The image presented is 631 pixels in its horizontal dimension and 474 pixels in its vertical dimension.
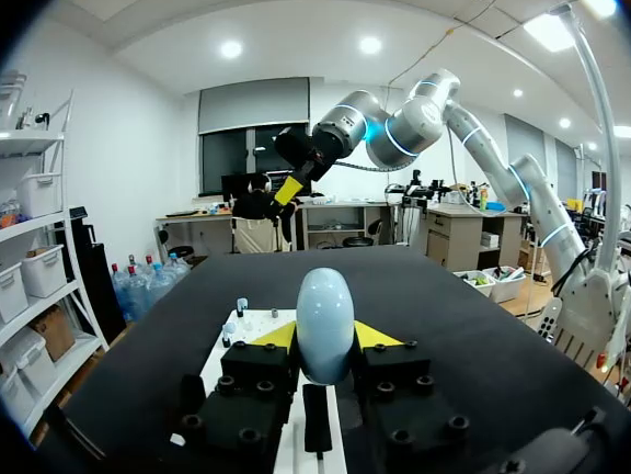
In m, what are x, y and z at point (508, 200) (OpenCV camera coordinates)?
(0.550, -0.105, 0.481)

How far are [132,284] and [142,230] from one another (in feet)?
3.013

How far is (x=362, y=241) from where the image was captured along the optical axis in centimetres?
192.3

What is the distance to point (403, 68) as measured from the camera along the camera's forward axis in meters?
2.052

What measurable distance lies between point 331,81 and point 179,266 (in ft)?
9.064

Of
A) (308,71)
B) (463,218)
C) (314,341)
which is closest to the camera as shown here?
(314,341)

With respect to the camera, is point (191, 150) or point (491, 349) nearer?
point (491, 349)

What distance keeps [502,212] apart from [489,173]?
5.018 feet

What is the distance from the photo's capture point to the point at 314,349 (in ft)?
0.286

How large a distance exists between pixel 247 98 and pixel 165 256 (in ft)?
7.323

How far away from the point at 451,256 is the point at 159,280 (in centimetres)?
225.2

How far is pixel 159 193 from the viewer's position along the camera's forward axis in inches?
89.48

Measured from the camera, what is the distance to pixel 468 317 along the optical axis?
1.002 feet

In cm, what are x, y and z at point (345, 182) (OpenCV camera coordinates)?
(35.6, -64.6, 268.2)

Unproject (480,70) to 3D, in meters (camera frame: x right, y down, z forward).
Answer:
(1.833, -1.882, 1.572)

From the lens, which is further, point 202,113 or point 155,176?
point 202,113

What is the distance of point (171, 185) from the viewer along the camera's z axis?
252.7 cm

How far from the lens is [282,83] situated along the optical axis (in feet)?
8.297

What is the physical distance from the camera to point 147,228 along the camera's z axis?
205.4 centimetres

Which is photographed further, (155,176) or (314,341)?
(155,176)

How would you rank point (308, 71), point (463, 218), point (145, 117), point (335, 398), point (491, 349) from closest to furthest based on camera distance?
point (335, 398), point (491, 349), point (463, 218), point (145, 117), point (308, 71)

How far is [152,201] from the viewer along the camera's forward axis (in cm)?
215.6

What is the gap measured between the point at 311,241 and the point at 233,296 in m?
2.165
